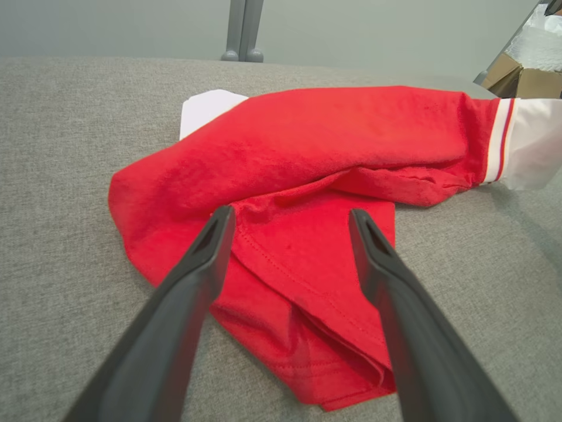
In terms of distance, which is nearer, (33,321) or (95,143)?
(33,321)

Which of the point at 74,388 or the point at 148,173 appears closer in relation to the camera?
the point at 74,388

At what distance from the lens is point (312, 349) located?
0.503 feet

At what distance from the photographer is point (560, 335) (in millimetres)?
204

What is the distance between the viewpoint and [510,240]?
0.815ft

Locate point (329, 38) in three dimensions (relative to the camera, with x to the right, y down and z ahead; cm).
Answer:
(12.1, -42.8, 69.5)

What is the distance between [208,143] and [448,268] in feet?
0.626

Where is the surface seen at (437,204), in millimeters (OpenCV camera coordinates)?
(136, -6, 249)

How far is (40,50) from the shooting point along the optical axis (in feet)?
1.423

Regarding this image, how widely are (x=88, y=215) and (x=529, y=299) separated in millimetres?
315

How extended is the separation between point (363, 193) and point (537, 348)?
0.529ft

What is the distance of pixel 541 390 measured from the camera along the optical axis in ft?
0.579

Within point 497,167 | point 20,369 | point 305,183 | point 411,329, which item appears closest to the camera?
point 411,329

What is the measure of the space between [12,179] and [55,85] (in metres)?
0.109

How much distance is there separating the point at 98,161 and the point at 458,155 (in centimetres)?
29.2

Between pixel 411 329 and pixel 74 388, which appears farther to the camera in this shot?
pixel 74 388

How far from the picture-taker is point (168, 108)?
0.243 m

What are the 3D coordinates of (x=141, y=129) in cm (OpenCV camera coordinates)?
(-10.8, -6.3, 22.0)

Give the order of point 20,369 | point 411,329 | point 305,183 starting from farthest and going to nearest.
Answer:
point 305,183 > point 20,369 > point 411,329

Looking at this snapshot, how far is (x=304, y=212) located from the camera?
20.4 centimetres

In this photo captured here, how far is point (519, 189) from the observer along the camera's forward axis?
26.7 centimetres

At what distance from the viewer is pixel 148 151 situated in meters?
0.207

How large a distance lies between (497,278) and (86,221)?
29.0 centimetres
